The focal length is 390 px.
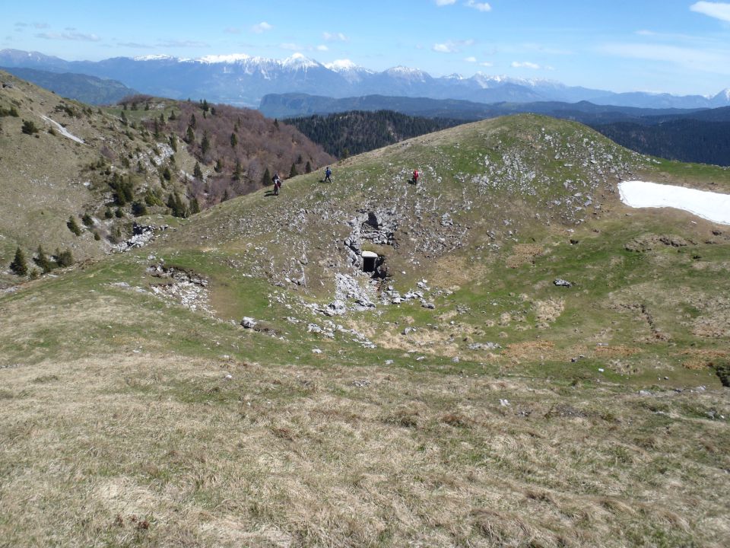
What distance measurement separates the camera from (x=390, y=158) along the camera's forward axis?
60875 mm

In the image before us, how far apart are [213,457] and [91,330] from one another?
60.0 ft

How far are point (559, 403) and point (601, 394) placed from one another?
4.42 meters

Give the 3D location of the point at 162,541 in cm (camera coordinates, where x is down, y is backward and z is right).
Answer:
(648, -944, -492)

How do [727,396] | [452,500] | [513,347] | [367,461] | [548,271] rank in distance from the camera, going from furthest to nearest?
[548,271], [513,347], [727,396], [367,461], [452,500]

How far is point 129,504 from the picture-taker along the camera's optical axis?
34.6 ft

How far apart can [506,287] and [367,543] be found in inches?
1471

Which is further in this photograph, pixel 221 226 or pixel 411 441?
pixel 221 226

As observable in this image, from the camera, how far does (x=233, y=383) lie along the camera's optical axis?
20828mm

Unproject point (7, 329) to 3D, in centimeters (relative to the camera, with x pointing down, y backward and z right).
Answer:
(368, -2562, -2351)

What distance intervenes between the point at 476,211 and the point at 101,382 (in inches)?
1822

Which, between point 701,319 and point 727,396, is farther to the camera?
point 701,319

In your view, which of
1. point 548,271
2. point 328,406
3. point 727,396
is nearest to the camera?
point 328,406

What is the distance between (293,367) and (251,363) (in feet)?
8.97

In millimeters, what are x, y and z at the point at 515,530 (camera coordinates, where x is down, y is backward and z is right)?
(7183, -10922, 4237)

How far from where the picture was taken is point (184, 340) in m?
27.5

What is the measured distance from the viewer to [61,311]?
28.3 metres

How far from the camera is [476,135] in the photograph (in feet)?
211

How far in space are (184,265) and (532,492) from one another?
35.4 metres

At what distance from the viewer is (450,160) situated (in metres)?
59.0

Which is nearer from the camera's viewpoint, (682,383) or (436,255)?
(682,383)

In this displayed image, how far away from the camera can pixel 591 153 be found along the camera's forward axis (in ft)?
196

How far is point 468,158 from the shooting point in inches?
2333
